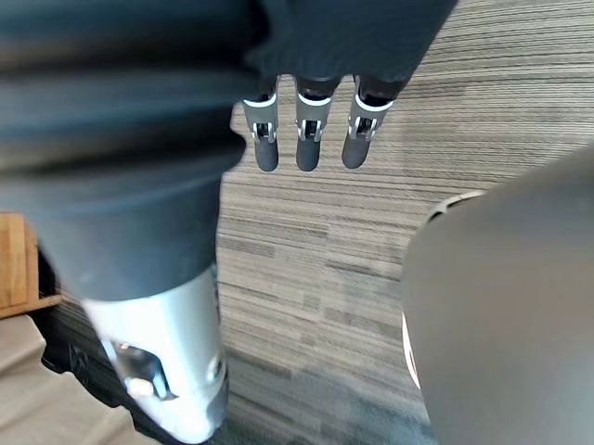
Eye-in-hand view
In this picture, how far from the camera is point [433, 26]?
Roughly 64 mm
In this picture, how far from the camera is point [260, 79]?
Roughly 62 mm
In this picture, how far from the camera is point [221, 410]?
Roughly 119 mm
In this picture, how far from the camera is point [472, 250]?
Roughly 143 mm
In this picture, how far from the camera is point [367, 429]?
Roughly 649 mm
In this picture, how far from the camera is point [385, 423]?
Roughly 631 mm
